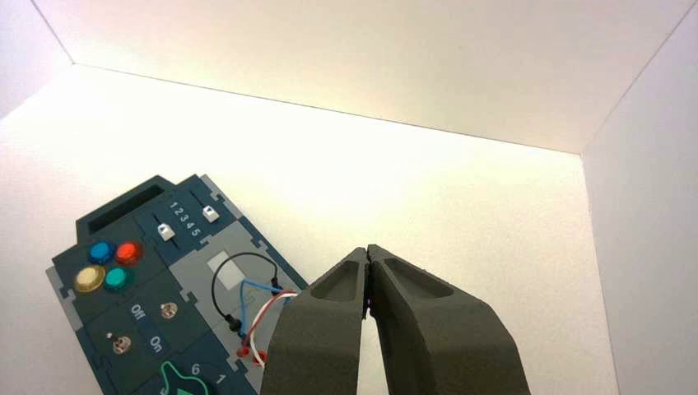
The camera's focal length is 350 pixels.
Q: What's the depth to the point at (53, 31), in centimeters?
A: About 75.1 centimetres.
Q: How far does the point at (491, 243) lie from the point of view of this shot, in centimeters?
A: About 52.8 centimetres.
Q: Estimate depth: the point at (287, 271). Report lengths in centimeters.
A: About 41.4 centimetres.
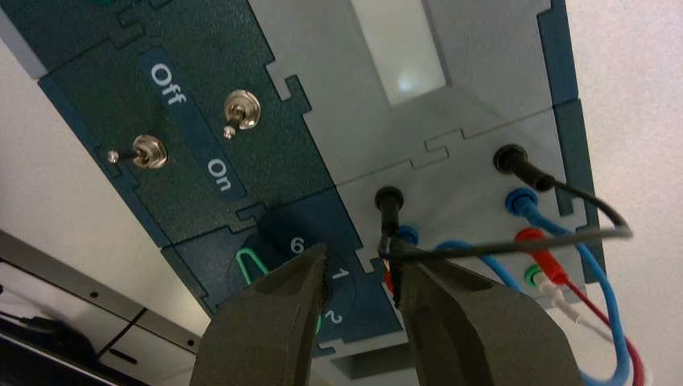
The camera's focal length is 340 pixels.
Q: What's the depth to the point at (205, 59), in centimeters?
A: About 14.4 centimetres.
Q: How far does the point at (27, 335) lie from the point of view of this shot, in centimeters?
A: About 37.9 centimetres.
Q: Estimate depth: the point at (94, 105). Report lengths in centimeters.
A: About 15.8 centimetres.
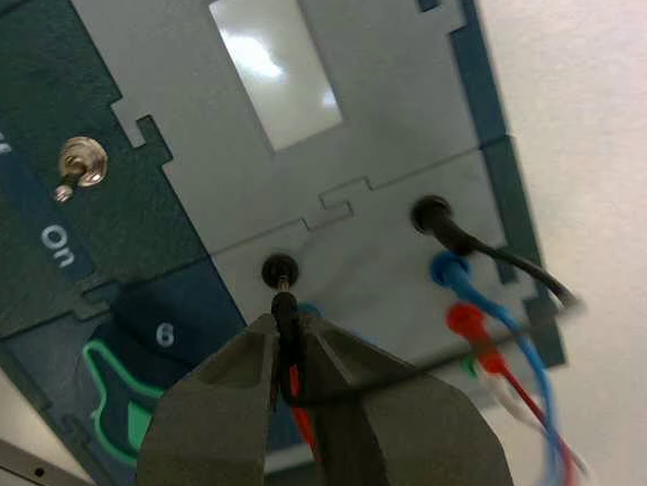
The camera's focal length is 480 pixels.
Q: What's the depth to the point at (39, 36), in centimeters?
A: About 13.7 centimetres.
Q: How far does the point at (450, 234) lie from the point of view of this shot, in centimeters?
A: About 14.8 centimetres.
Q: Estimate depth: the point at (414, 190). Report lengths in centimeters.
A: About 16.7 centimetres.
